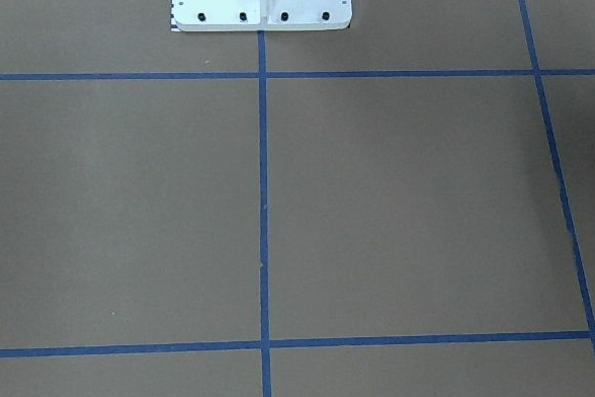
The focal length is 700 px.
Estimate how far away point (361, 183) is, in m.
0.93
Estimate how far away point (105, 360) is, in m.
0.82
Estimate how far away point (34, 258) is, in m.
0.87
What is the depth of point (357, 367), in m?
0.83
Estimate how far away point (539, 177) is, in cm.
95.2
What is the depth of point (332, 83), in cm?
100.0
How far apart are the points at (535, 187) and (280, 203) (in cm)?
34.5
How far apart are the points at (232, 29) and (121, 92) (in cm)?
18.6
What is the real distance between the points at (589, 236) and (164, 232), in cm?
55.3
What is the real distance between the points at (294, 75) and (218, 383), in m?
0.46
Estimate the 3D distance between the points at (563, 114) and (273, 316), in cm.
51.2
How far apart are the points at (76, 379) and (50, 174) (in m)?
0.28
